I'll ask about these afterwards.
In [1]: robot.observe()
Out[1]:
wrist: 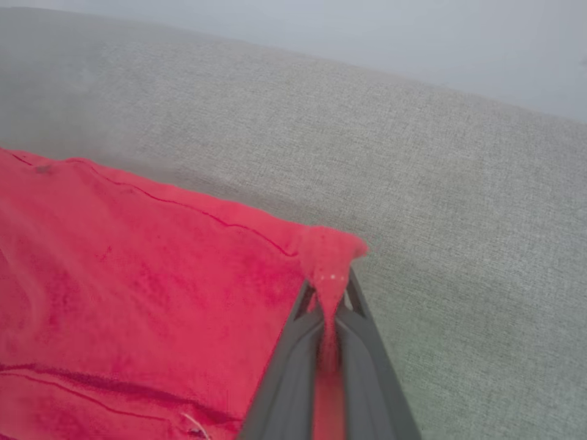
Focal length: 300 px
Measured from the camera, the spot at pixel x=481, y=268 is 18.7 cm away.
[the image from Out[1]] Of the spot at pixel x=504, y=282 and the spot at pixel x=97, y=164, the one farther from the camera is the spot at pixel x=97, y=164.
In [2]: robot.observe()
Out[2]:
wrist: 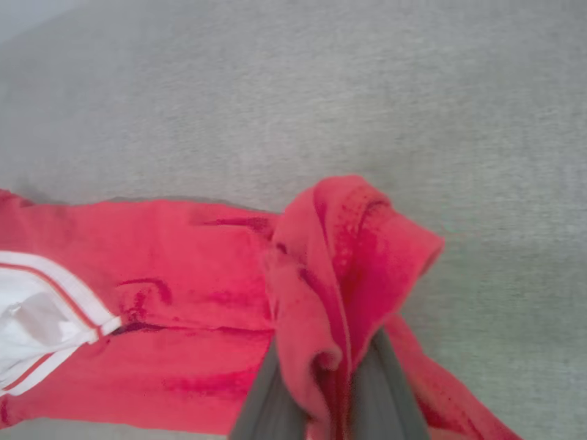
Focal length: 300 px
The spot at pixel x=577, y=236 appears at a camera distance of 13.2 cm.
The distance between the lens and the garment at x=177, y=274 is 20.2 cm.
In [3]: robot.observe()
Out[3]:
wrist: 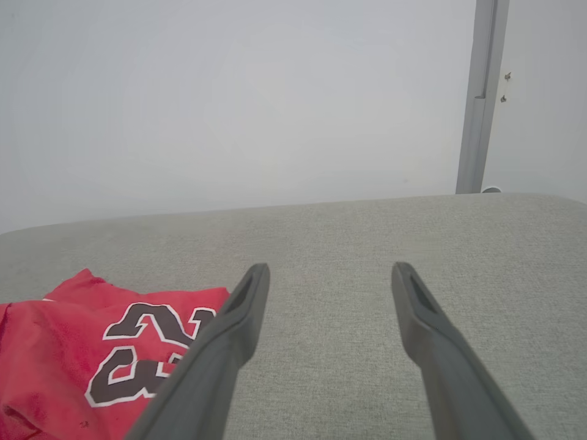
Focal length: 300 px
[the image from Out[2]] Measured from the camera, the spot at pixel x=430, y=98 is 17.3 cm away.
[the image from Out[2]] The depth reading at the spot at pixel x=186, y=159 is 23.9 cm.
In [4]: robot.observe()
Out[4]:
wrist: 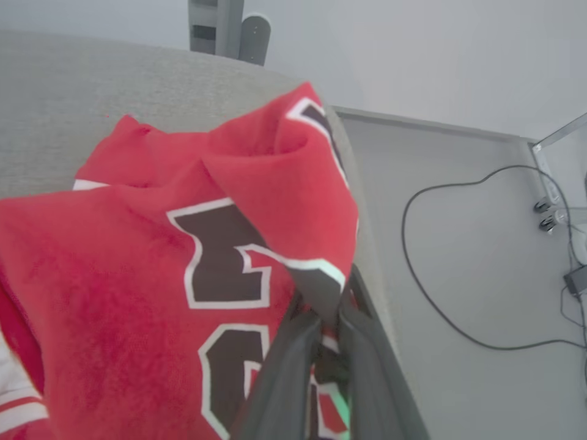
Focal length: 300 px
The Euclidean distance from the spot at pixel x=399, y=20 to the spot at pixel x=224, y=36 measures 31.1 cm.
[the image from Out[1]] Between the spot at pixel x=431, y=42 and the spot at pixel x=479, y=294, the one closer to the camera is the spot at pixel x=479, y=294.
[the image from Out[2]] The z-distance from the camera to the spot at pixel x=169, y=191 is 24.0 cm.
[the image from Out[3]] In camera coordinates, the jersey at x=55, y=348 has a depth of 23.2 cm.
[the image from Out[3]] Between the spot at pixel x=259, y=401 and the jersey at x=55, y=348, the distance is 15.5 cm.
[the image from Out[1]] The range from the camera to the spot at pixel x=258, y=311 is 18.3 cm.
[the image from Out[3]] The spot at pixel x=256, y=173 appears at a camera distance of 64.2 cm.
